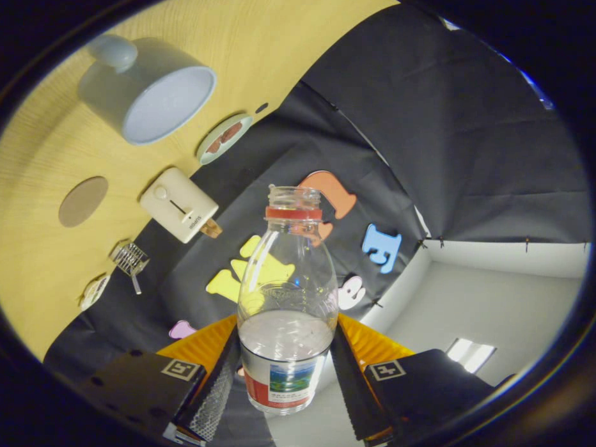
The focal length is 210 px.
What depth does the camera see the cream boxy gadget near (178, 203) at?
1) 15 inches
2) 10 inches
1)
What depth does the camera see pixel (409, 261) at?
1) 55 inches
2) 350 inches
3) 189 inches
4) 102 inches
1)
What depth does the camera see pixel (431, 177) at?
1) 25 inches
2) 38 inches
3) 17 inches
2)
